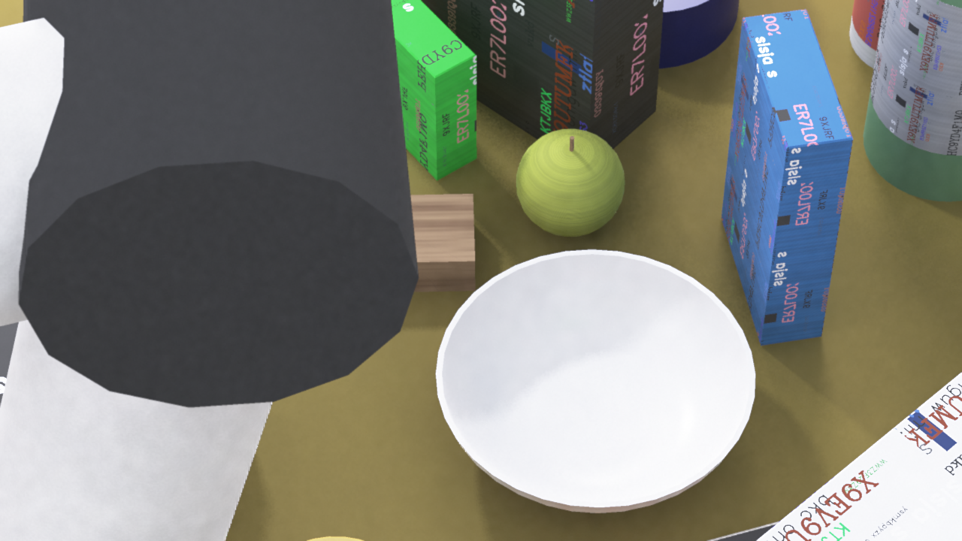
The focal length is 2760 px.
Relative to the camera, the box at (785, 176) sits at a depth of 1.38m.
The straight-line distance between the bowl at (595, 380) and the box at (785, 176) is 0.17m.
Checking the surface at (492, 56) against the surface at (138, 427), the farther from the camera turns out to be the surface at (492, 56).
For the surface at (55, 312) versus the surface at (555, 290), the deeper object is the surface at (555, 290).
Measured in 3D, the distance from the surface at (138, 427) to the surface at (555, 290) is 0.69m.
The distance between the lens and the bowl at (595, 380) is 1.48m.
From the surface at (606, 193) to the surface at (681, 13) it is 0.14m.
